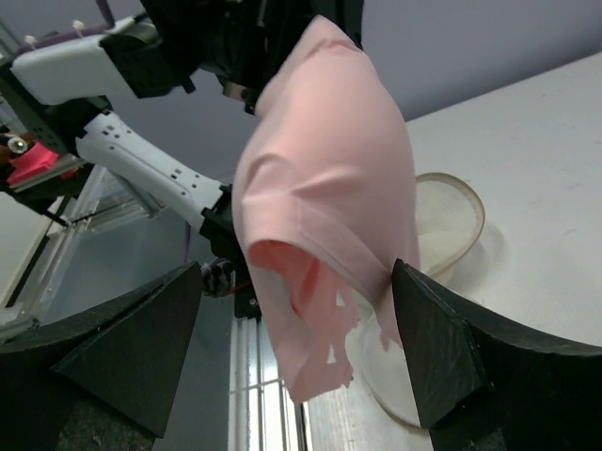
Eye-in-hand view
Q1. Give me the depth of the point at (178, 368).
A. 56 mm
B. 123 mm
C. 26 mm
D. 269 mm
A1. B

Q2. Distance, the point at (178, 368) to the point at (372, 108)?
A. 121 mm
B. 232 mm
C. 445 mm
D. 855 mm
A2. A

Q3. How far away does the point at (340, 429) sit from the point where this was shot?
A. 668 mm
B. 412 mm
A3. B

